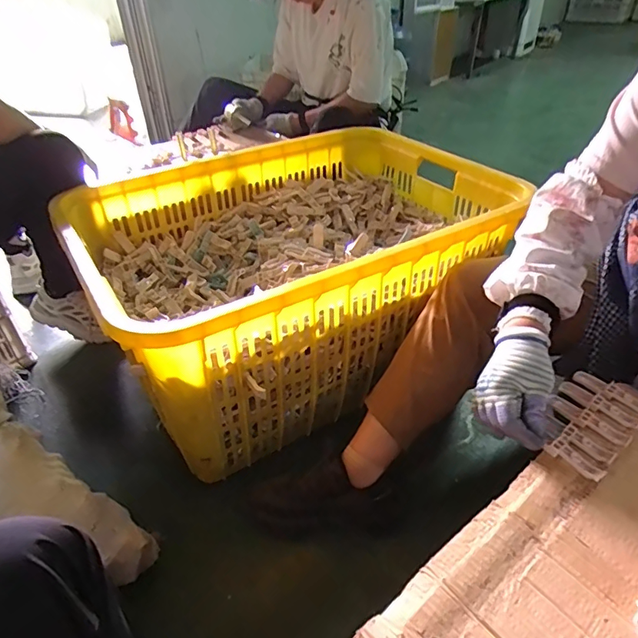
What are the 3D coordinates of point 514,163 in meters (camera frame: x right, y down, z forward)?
(0.948, -0.754, 2.340)

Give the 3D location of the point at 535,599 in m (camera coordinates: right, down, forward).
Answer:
(0.201, 0.260, 0.448)

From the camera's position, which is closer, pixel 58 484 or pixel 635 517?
pixel 635 517

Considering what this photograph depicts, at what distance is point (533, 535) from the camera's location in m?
0.50

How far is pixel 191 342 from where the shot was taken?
2.048 feet

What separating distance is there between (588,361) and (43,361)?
119.7 centimetres

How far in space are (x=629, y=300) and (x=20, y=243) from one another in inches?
58.21

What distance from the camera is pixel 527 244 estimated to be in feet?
2.19

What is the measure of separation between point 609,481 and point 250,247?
33.12 inches

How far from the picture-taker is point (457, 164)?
1091 millimetres

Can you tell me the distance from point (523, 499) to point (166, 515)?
642mm

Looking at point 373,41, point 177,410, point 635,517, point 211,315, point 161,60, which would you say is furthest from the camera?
point 161,60

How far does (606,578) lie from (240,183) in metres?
1.04

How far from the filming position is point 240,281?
996 mm

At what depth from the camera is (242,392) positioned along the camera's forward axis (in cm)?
76.6

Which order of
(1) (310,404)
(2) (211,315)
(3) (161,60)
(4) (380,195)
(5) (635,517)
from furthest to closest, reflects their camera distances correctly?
(3) (161,60) → (4) (380,195) → (1) (310,404) → (2) (211,315) → (5) (635,517)

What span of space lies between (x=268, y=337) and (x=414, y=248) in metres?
0.27

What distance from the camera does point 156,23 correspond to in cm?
204.7

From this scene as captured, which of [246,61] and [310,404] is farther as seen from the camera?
[246,61]

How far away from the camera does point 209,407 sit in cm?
76.5

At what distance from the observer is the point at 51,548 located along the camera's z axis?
1.164ft

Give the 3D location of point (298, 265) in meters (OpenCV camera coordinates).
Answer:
(-0.040, -0.106, 0.960)

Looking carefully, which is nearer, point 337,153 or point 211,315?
point 211,315
